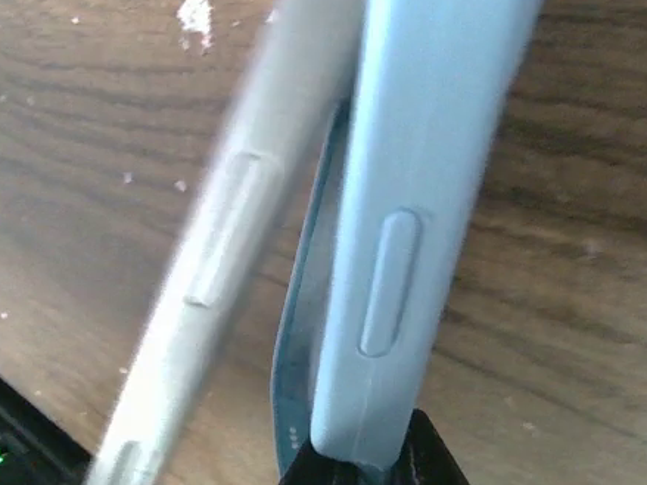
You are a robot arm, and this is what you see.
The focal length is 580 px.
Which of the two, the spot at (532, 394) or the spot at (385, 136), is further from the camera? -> the spot at (532, 394)
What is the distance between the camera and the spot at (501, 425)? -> around 14.3 centimetres
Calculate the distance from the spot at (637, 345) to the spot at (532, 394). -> around 2.9 centimetres
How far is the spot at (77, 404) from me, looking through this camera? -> around 34.4 centimetres
